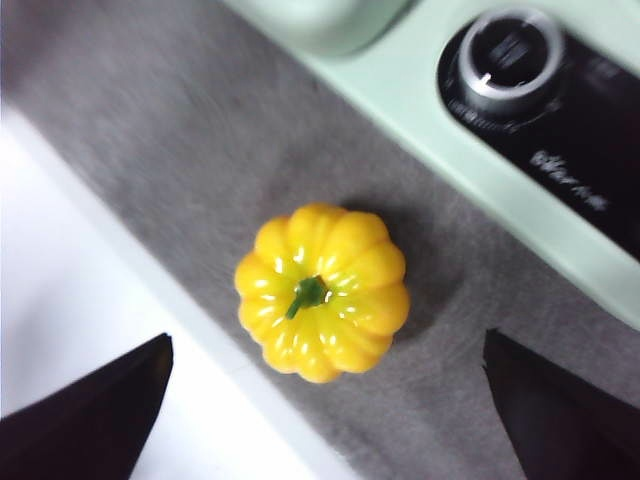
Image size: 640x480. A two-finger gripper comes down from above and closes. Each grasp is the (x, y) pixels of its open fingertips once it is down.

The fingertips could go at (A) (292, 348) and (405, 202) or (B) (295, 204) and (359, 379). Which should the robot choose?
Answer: B

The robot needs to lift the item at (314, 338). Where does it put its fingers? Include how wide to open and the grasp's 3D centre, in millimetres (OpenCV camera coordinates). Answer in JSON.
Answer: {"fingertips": [[309, 198], [343, 381]], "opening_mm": 90, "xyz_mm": [-1, 24, 219]}

